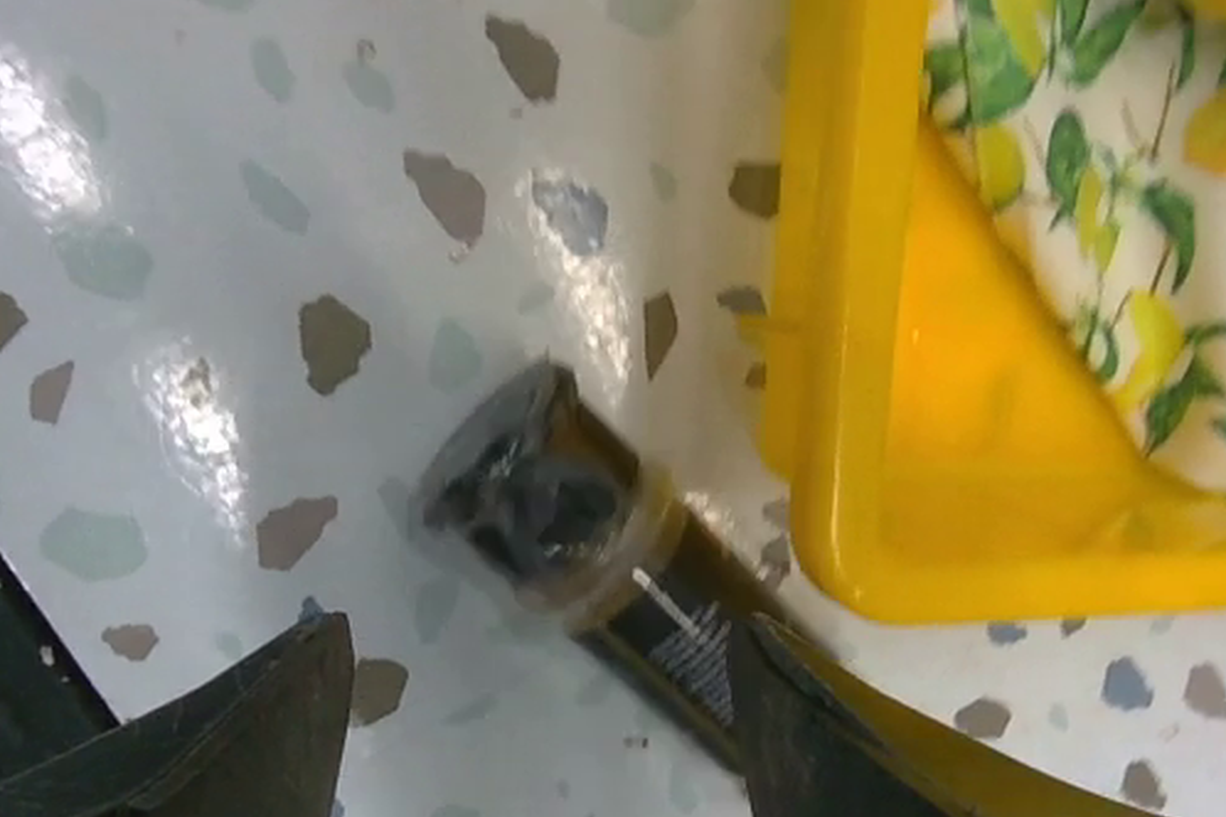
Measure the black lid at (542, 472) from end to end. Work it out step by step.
Real span ≈ 3.4 cm
Endpoints: (480, 554), (589, 412)
Apparent span = √((589 − 480)² + (554 − 412)²) = 179 px
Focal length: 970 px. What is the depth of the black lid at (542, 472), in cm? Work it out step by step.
Distance = focal length × real span / apparent span = 970 × 3.4 / 179 = 18.4 cm
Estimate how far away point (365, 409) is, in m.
0.204
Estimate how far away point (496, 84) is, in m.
0.194
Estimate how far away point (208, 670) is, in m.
0.211
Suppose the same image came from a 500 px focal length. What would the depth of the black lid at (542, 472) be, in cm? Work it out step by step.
Distance = focal length × real span / apparent span = 500 × 3.4 / 179 = 9.5 cm
